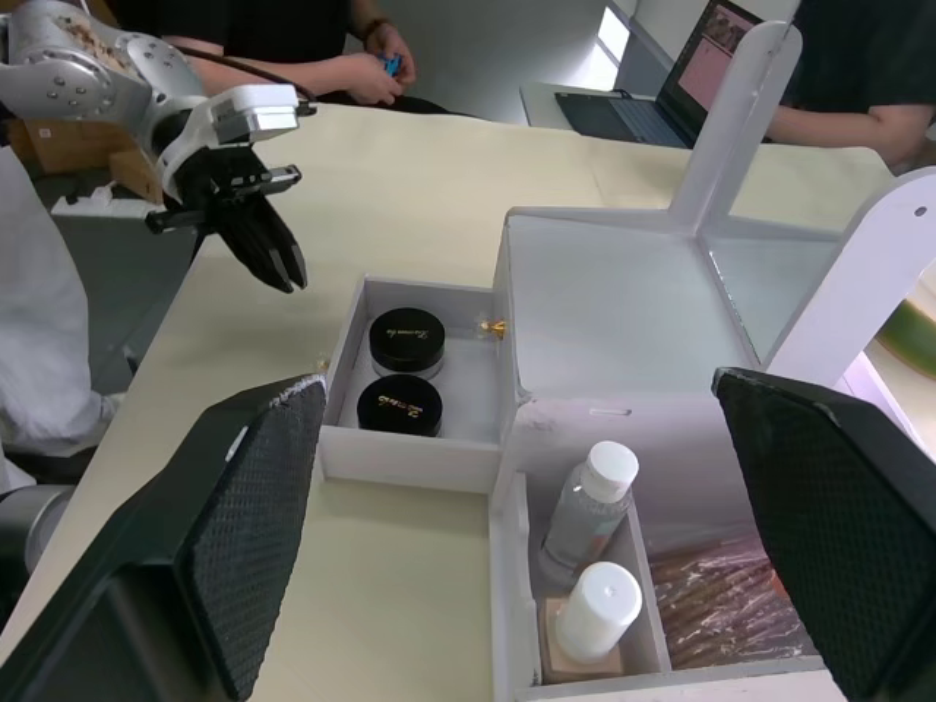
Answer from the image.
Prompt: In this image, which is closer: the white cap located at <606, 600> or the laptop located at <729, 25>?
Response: That would be the white cap.

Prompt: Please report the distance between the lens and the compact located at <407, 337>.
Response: Roughly 39 centimeters from the viewpoint.

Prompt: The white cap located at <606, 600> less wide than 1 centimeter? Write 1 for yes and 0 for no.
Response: 0

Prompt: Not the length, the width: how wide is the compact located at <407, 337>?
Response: 5 centimeters or so.

